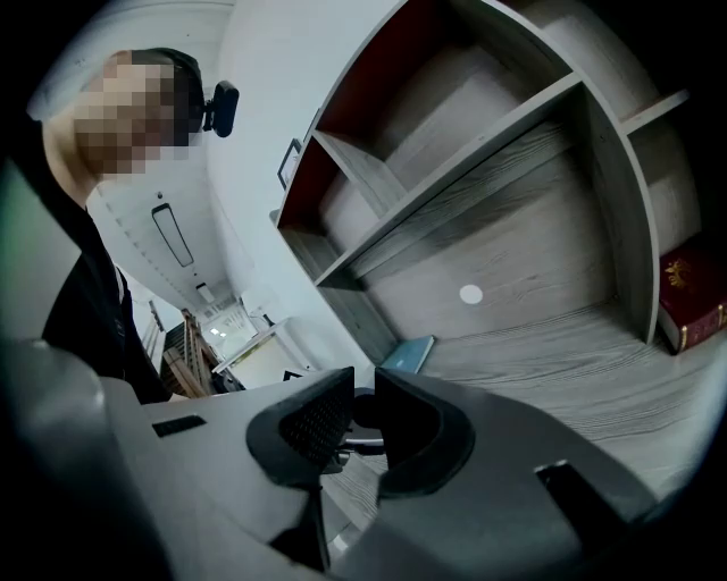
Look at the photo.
Tell me the distance between the camera and the point at (315,355). Answer in inches.
57.1

What's the camera-distance offset of the point at (234,202) beyond the point at (378,198) (inches)?
28.4

So how far away from us is the point at (446,359) in this picture (inches)?
15.0

